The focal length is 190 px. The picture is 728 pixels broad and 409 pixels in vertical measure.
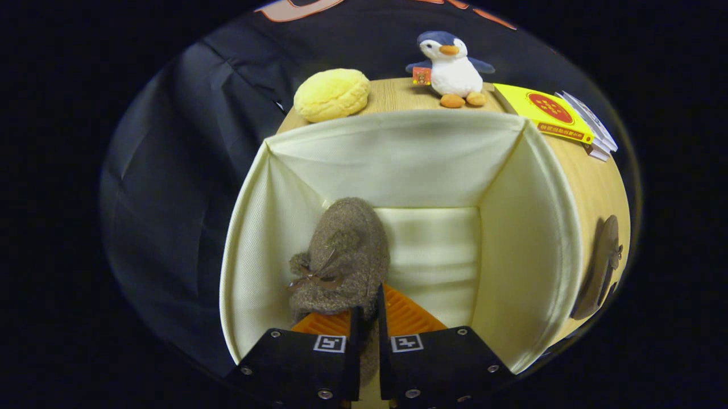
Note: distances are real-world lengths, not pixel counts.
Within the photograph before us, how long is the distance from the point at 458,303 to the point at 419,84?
0.46m

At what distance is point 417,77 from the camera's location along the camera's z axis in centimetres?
27.9

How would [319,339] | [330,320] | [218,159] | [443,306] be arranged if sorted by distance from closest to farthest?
[319,339] → [330,320] → [443,306] → [218,159]

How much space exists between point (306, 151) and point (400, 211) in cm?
14.7

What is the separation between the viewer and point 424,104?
12.87 inches

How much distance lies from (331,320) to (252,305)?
70 mm

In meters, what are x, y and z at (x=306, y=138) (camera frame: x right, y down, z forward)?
(-0.047, -0.063, 0.125)

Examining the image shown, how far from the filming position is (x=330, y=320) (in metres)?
0.09

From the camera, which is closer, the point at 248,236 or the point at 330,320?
the point at 330,320

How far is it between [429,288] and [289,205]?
7.53 inches

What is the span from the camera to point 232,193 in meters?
0.64

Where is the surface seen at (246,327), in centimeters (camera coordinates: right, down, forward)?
(-9.5, 10.2, 9.2)

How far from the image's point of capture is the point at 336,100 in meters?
0.28

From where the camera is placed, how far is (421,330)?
0.244 ft

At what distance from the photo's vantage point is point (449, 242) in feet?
0.70

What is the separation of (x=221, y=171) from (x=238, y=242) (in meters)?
0.72

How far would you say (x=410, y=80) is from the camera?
37.2 centimetres

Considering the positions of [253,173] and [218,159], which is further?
[218,159]

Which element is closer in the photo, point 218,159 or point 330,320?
point 330,320

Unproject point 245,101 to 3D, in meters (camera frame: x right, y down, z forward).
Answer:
(-0.504, -0.516, 0.495)

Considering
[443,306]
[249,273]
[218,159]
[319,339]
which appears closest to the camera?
[319,339]

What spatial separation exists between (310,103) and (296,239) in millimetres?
284

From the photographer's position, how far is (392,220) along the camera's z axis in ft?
0.78
